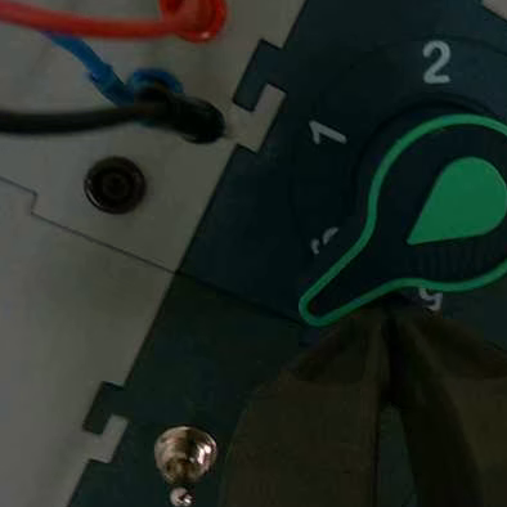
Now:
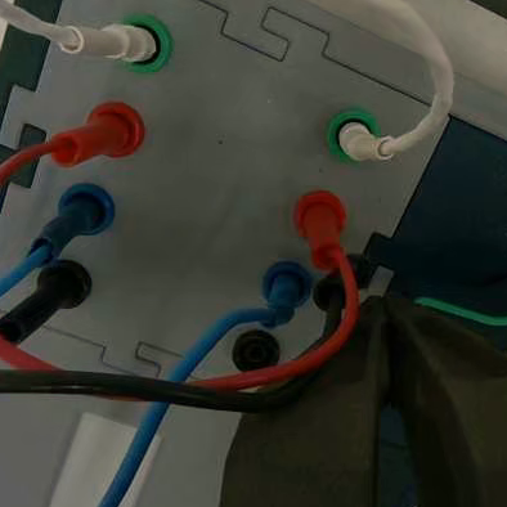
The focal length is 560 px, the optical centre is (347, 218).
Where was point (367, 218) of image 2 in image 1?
[252, 19]
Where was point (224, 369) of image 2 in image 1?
[76, 205]
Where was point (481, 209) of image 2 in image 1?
[388, 20]
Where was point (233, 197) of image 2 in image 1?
out of view
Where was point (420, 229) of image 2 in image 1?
[315, 40]
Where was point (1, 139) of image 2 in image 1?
out of view
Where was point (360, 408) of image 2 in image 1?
on the gripper
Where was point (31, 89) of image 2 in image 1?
out of view
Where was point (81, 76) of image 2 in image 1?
out of view
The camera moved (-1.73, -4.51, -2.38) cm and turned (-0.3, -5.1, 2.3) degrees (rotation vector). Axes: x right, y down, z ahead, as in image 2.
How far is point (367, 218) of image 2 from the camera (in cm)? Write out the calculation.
In image 1: (252, 19)
Lens distortion: small
With the camera's turn undone = (252, 19) rotated by (0.3, 5.1, -2.3) degrees = (295, 21)
Disparity in y = 21 - 218 = -197 px
Pixels from centre = 21 - 218 = -197 px
Depth = (focal length * move down - pixels from centre * move ahead) / disparity = (560 * (-4.51) - (-197) * (-2.38)) / (-197) = (-2525.6 - 468.86) / (-197) = -2994.46 / (-197) = 15.2 cm
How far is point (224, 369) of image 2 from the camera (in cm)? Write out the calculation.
In image 1: (76, 205)
Lens distortion: small
With the camera's turn undone = (76, 205) rotated by (0.3, 5.1, -2.3) degrees = (135, 212)
Disparity in y = 212 - 369 = -157 px
Pixels from centre = 212 - 218 = -6 px
Depth = (focal length * move down - pixels from centre * move ahead) / disparity = (560 * (-4.51) - (-6) * (-2.38)) / (-157) = (-2525.6 - 14.28) / (-157) = -2539.88 / (-157) = 16.2 cm
